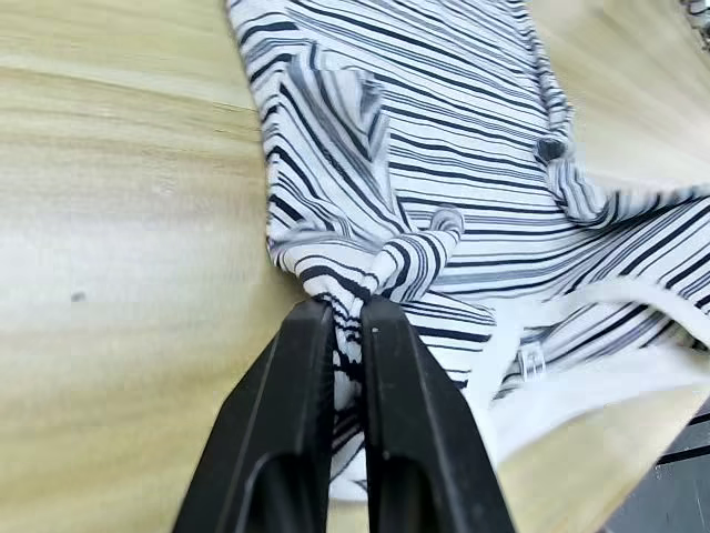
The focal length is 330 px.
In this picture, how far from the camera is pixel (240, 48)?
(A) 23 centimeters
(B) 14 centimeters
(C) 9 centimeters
(B) 14 centimeters
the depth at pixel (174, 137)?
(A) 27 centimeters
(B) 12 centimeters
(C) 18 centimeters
(B) 12 centimeters
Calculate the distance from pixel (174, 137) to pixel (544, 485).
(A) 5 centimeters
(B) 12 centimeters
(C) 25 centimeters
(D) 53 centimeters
(C) 25 centimeters
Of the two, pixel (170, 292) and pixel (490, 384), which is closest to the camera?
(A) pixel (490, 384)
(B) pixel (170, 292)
(B) pixel (170, 292)
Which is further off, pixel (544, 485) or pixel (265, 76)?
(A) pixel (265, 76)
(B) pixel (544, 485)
(B) pixel (544, 485)
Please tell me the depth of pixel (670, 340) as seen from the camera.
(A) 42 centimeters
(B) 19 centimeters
(B) 19 centimeters
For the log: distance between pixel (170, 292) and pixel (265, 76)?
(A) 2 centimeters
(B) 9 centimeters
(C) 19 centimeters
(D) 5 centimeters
(B) 9 centimeters
